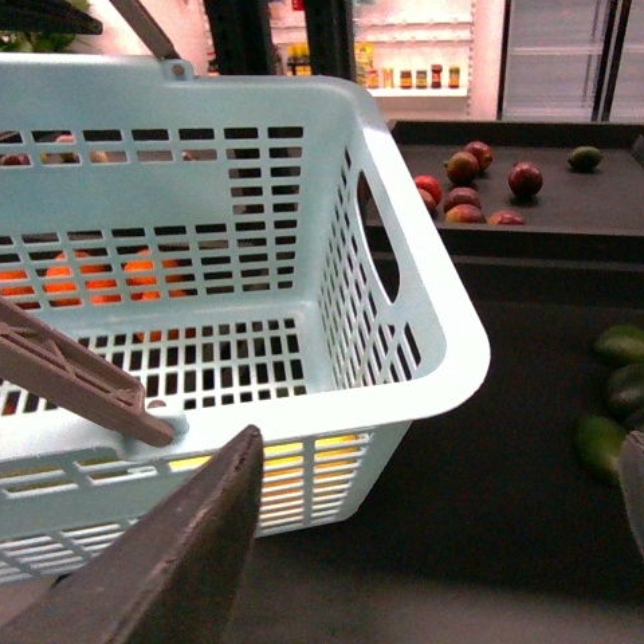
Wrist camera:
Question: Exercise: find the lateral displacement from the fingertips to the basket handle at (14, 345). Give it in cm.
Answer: 10.5 cm to the left, approximately.

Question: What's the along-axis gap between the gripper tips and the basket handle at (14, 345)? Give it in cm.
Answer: Something like 3.8 cm.

